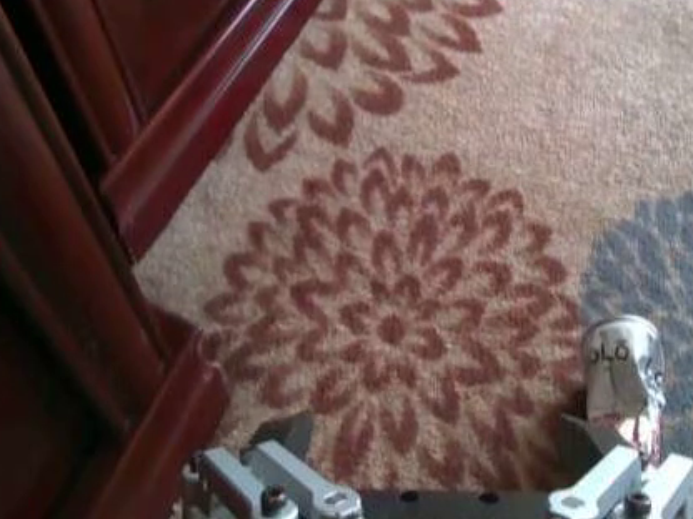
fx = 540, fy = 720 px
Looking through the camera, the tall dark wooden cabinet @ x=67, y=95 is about 40.7 centimeters away.
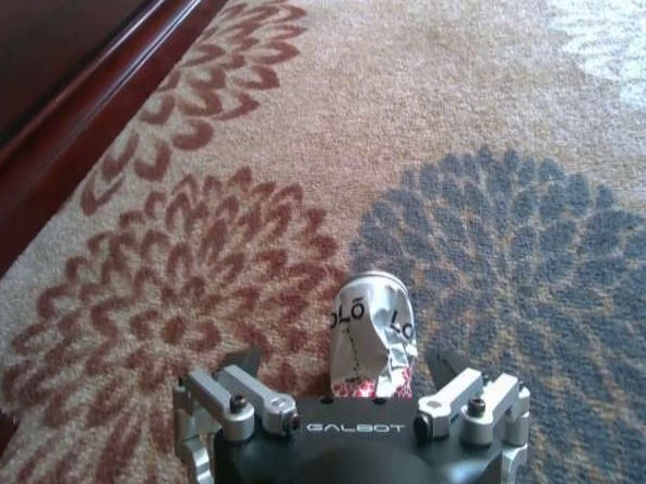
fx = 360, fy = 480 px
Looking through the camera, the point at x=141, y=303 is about 31.3 centimeters away.
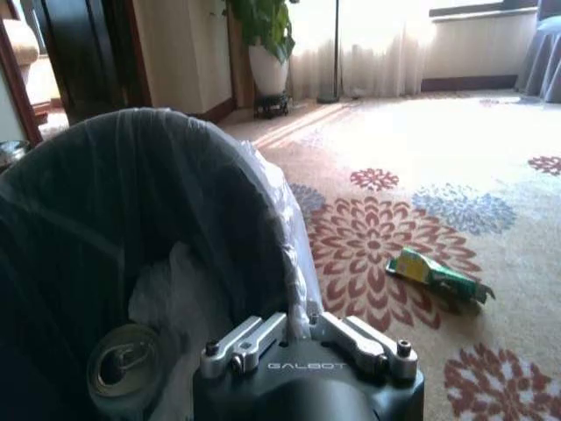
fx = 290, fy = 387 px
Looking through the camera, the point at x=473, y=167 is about 131.1 centimeters away.
